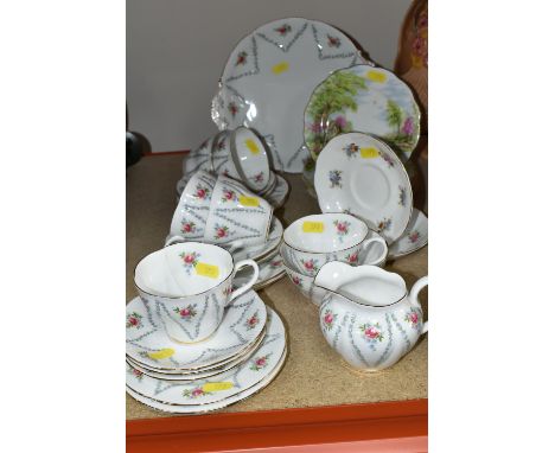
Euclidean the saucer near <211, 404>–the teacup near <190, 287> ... 0.5 ft.
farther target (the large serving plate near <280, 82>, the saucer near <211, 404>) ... The large serving plate.
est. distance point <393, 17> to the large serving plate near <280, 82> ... 0.7 ft.
